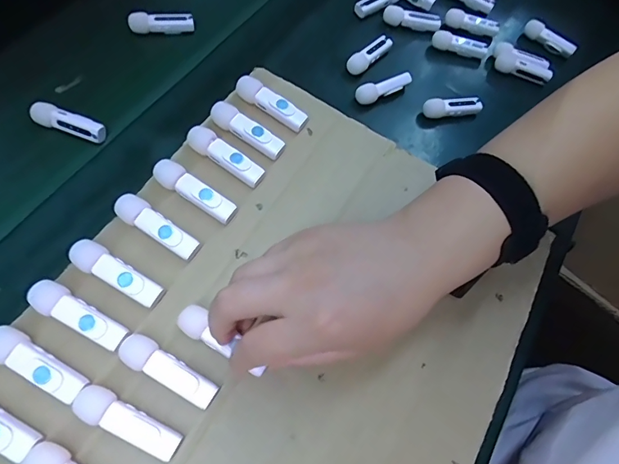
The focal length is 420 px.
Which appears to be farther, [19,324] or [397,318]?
[19,324]

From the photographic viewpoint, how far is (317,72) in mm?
449

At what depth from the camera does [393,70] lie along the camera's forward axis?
474 millimetres

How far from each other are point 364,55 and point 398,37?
0.069m

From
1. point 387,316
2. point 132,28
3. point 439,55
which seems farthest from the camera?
point 439,55

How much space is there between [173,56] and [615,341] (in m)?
0.624

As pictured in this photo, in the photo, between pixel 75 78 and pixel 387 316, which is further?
pixel 75 78

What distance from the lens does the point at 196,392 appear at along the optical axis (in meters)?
0.259

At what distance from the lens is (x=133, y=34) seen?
17.93 inches

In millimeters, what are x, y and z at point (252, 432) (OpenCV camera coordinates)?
(-36, 125, 266)

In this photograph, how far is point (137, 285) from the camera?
10.96 inches

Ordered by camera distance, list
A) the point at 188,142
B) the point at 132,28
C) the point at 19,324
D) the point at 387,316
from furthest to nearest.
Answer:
the point at 132,28 → the point at 188,142 → the point at 19,324 → the point at 387,316

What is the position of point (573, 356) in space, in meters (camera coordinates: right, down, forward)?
(0.349, 0.164, 0.550)

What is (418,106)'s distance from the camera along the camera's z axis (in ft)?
1.497

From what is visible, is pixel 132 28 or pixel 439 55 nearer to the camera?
pixel 132 28

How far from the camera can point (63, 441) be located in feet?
0.811

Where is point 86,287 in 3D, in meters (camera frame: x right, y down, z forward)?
(-0.145, 0.036, 0.280)

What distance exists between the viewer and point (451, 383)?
0.960 ft

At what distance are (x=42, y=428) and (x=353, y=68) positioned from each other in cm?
40.3

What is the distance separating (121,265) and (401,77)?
0.332 meters

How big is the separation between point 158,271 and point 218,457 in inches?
4.94

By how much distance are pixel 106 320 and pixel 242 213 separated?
0.382 feet

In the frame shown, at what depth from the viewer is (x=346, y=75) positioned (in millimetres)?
453
